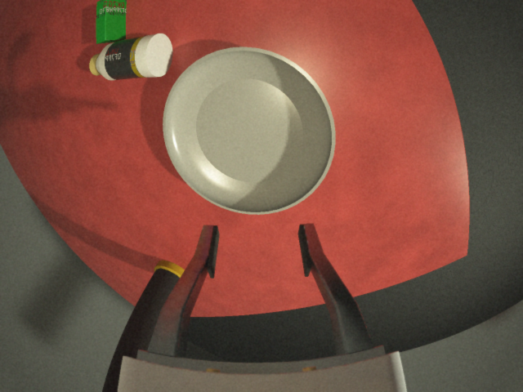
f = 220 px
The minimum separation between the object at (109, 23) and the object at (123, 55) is 4 millimeters.
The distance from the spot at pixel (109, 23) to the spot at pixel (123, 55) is 68 millimeters.
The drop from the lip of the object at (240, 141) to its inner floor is 23 millimeters.
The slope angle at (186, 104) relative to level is 24 deg.
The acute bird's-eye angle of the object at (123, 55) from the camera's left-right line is 6 deg.
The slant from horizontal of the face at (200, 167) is 23 deg.
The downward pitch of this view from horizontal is 54 deg.
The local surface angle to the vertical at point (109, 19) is 2 deg.
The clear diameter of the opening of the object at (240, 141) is 184 millimeters.
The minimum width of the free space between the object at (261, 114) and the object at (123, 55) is 21 millimeters.
